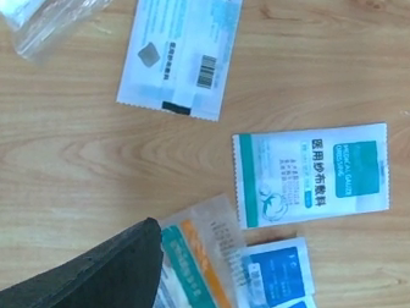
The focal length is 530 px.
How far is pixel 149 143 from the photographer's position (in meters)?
0.326

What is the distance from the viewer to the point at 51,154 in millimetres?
321

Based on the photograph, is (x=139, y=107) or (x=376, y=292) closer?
(x=139, y=107)

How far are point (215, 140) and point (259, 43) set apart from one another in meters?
0.067

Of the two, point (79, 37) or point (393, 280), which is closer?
point (79, 37)

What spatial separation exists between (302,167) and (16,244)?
173mm

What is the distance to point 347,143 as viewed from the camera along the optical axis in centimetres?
33.8

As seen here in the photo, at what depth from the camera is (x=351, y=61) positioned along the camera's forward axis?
338 millimetres

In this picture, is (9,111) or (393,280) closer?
(9,111)

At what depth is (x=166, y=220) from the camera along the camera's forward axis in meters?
0.327

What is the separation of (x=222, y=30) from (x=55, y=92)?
0.102 m

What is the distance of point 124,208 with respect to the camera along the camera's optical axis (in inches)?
12.86

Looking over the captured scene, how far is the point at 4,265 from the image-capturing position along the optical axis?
32.1 cm

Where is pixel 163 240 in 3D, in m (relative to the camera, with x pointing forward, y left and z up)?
(0.326, 0.024, -0.052)

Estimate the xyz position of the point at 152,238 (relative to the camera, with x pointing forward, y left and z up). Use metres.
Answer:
(0.144, 0.013, -0.023)

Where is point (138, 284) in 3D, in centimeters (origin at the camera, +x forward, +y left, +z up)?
(13.3, 1.6, -3.2)

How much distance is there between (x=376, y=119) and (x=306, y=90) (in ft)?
0.173

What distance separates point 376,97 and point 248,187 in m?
0.105

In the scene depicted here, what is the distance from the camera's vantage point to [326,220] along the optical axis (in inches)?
13.44

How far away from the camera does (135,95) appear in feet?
1.059

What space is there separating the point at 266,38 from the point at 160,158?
9.9 centimetres
